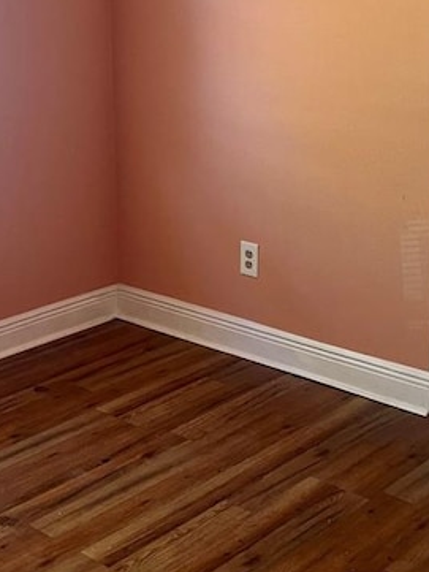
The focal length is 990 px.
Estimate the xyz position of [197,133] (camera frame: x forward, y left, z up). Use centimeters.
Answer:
(383, 7, 59)

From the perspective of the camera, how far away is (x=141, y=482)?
9.85ft

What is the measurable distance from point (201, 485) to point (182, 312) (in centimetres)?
118

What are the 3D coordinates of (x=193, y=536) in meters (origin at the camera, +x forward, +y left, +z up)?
(2.74, 0.06, -0.65)

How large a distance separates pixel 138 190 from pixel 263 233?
0.66 m

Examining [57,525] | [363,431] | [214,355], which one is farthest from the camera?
[214,355]

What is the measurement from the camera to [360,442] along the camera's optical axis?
3.24m

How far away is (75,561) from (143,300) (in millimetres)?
1706

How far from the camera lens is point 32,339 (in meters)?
3.97

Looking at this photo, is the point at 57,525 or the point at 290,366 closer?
the point at 57,525

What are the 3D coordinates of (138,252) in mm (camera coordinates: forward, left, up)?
(4184, 320, 141)

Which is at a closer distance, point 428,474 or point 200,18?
point 428,474

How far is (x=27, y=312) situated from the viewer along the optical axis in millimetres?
3940

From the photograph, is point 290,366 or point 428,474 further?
point 290,366

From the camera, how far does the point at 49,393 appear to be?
3570 millimetres

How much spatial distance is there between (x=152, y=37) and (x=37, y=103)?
54cm

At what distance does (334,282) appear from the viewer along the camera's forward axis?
3555 millimetres

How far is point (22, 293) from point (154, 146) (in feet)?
2.58

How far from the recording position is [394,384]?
11.4 ft

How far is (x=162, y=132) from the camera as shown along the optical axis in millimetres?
3952

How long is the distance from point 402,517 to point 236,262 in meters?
1.29

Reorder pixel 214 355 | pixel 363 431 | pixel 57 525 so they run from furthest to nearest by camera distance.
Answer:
pixel 214 355 → pixel 363 431 → pixel 57 525

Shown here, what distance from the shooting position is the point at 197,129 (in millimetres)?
3825
